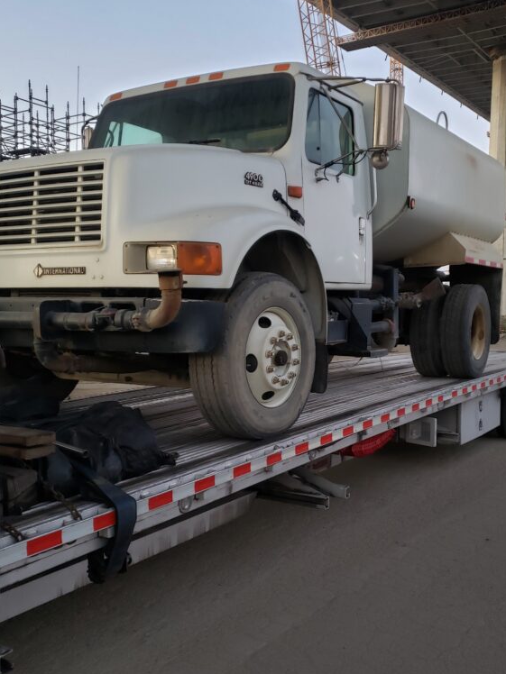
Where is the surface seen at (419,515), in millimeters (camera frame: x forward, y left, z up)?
(5252, -1226, -1316)

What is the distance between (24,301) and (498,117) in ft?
128

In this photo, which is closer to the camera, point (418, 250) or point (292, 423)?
point (292, 423)

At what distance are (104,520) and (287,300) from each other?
1954mm

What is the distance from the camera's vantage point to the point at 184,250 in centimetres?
388

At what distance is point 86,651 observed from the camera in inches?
129

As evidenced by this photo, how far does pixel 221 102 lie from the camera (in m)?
5.30

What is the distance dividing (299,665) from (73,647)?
3.40 feet

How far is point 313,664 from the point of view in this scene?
3135mm

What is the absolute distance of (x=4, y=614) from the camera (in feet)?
9.36

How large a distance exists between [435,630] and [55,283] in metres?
2.77

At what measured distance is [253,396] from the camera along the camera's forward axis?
4.31m

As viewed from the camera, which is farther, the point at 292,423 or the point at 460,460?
the point at 460,460

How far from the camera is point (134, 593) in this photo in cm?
390

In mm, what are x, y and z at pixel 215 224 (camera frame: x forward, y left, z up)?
(4042, 208, 623)

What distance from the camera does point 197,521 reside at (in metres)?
3.79

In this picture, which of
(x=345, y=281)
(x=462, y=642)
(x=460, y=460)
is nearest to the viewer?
(x=462, y=642)

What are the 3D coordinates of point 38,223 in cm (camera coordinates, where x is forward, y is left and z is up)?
(431, 125, 67)

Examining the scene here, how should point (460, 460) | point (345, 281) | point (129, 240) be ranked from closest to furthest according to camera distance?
point (129, 240) < point (345, 281) < point (460, 460)

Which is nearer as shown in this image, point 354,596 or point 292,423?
point 354,596

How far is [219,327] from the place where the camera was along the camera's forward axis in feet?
13.1

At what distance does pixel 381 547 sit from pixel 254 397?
1.30 metres

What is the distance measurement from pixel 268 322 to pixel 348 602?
1.70 m
